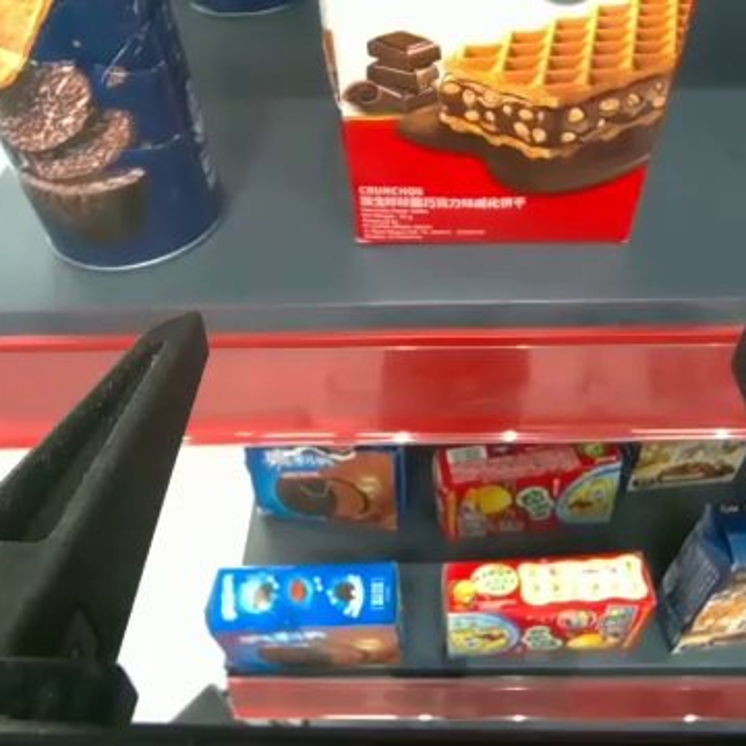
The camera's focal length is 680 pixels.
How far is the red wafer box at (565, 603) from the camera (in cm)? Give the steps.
Real size ~ 15.1 cm
Edges: (447, 611), (653, 598)
Size in the image = sqrt((653 - 447)**2 + (611 - 598)**2) = 206 px
Depth = focal length * real size / size in the image = 680 * 15.1 / 206 = 49.8 cm
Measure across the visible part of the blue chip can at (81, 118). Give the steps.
Real size ~ 5.9 cm
Edges: (4, 144), (188, 83)
Size in the image = sqrt((188 - 4)**2 + (144 - 83)**2) = 194 px
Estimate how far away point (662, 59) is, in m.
0.185
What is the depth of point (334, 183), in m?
0.256
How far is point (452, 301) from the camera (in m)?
0.213
